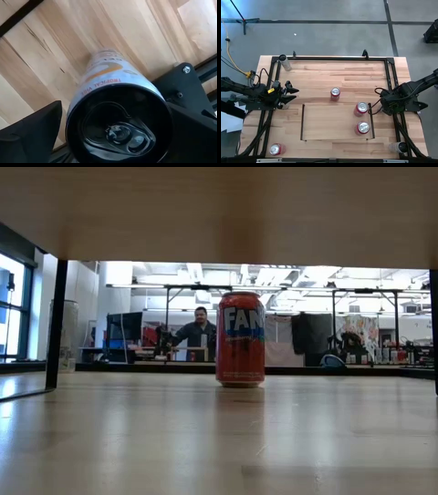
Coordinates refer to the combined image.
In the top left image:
Prompt: Can you tell how far the white can at x=117, y=104 is from the camera? Use inches. Round it. Tell me briefly.
Response: About 3 inches.

Prompt: Along the viewing direction, how far away is the surface at x=114, y=37? Use inches. Round it. Tell me briefly.
Response: It's roughly 8 inches from the lens.

Prompt: Which of these two is further from the camera: the surface at x=192, y=142, the surface at x=113, y=29? Tell me briefly.
Response: The surface at x=113, y=29 is farther.

Prompt: Depth reading at the surface at x=89, y=54? Use inches. Round it. Tell me briefly.
Response: 8 inches or so.

Prompt: What distance is there between the surface at x=36, y=69 and the white can at x=117, y=104? Use inches. Round it. Tell me briefly.
Response: ~7 inches

